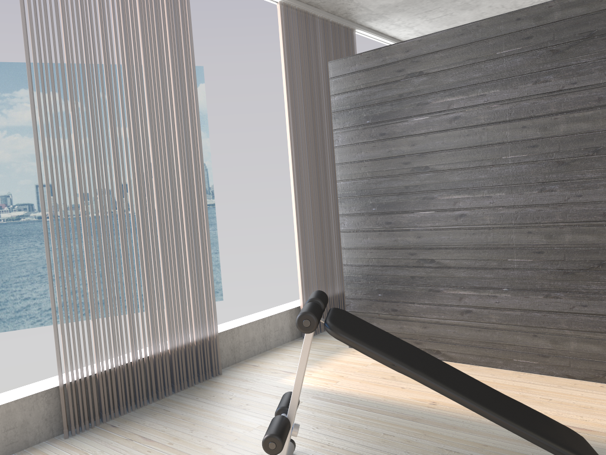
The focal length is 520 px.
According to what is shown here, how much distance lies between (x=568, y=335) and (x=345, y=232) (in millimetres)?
1615

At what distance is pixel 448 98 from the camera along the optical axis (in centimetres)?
333

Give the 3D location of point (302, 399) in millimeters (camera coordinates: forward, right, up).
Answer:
(3030, -2, -992)

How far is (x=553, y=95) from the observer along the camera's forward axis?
2952 mm

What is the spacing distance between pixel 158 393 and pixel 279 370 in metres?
0.82

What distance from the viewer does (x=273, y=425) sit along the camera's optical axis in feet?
6.60

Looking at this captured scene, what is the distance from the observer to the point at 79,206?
30129mm

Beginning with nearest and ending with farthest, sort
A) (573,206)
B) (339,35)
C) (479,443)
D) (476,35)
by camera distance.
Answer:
1. (479,443)
2. (573,206)
3. (476,35)
4. (339,35)

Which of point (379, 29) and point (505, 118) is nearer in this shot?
point (505, 118)

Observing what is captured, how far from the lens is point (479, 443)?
2.36 m

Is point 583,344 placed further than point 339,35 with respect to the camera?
No

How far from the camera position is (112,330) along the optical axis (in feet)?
9.79

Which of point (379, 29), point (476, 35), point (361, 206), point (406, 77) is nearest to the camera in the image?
point (476, 35)

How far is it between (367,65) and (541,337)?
2100 millimetres

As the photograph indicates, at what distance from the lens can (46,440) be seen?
274 cm

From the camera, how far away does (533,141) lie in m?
3.04

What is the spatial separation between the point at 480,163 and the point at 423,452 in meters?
1.76

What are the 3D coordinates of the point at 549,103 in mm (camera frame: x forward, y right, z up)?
(2970, 1395, 702)

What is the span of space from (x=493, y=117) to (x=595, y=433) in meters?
1.79

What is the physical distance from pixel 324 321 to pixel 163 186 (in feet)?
5.38

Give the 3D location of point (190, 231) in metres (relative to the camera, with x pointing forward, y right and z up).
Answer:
(3.41, -0.73, -0.03)

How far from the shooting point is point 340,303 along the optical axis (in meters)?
4.72

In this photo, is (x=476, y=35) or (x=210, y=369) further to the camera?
(x=210, y=369)
